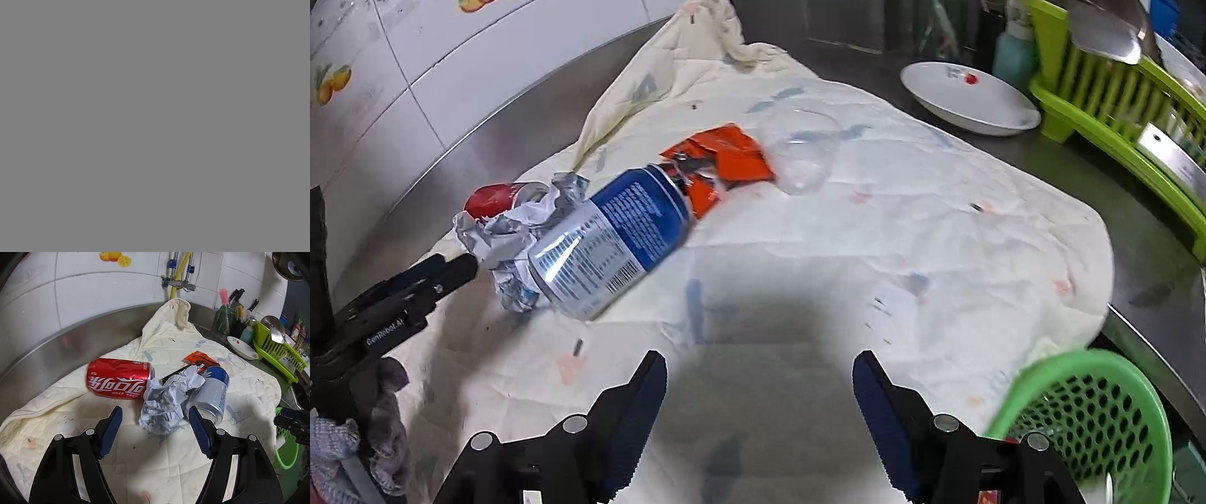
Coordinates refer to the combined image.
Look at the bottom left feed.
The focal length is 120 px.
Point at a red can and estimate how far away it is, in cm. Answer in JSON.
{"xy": [119, 379], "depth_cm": 17.1}
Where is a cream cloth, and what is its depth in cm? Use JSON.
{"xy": [155, 465], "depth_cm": 13.5}
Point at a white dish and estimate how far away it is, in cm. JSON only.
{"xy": [242, 347], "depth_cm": 47.8}
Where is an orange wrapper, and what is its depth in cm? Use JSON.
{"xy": [200, 359], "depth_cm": 28.5}
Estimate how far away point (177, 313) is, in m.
0.404
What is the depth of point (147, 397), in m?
0.141
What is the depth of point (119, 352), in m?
0.284
